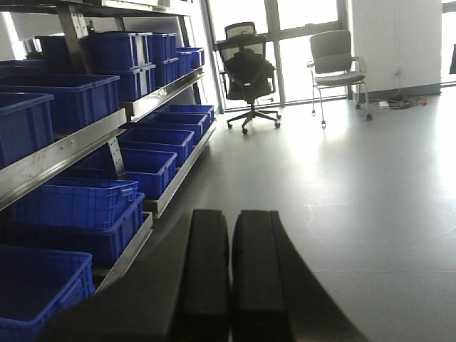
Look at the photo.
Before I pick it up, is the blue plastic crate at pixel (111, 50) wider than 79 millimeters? yes
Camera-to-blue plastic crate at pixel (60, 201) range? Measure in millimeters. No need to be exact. ~1360 millimeters
